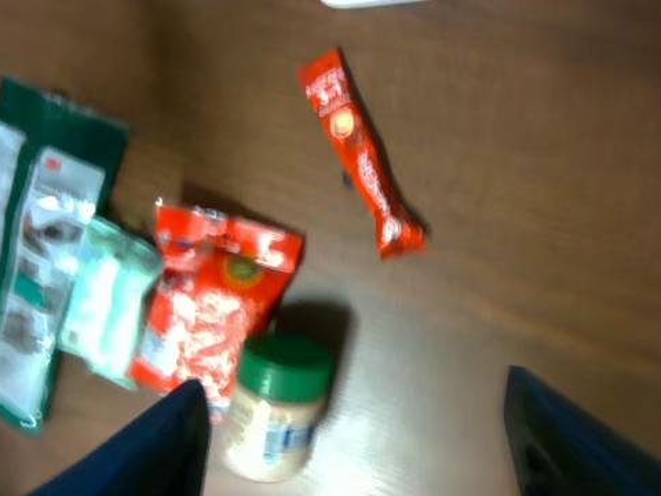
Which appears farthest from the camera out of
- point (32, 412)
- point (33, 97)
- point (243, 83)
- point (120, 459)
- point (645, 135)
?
point (32, 412)

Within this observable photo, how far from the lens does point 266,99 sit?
13.39 inches

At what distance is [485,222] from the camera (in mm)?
309

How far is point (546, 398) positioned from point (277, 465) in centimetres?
26.8

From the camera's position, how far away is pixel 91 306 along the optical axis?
373 millimetres

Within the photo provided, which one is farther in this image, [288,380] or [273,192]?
[273,192]

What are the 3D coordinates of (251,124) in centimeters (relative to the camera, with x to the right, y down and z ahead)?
(-6.0, -9.5, 34.6)

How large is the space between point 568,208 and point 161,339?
311mm

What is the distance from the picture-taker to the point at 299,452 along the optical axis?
30.7 cm

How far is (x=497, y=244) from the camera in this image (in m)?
0.308

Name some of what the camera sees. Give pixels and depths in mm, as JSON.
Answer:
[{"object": "sachet", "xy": [361, 152], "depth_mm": 312}]

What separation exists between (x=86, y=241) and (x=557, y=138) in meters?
0.366

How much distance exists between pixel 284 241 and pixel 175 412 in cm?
26.1

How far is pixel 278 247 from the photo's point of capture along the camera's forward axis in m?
0.338

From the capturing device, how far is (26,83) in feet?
1.294

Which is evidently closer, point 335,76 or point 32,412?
point 335,76

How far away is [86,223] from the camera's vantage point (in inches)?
15.05

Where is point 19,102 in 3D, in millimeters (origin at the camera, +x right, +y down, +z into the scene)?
(-270, -127, 394)
